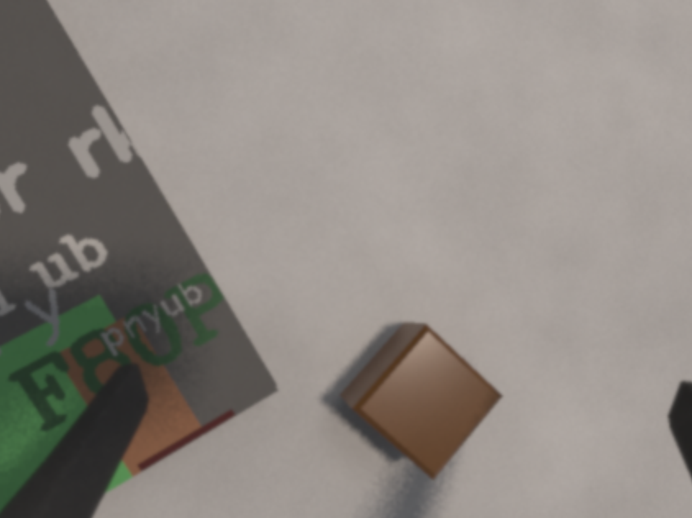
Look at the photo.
measured depth of the block near <422, 395> = 13 cm
range to the point at <382, 218> = 15 cm
the point at <346, 163> camera depth = 15 cm
lens-to-point at <630, 323> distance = 16 cm
the block near <422, 395> → the point at <128, 118> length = 9 cm
depth of the point at <264, 59> = 15 cm
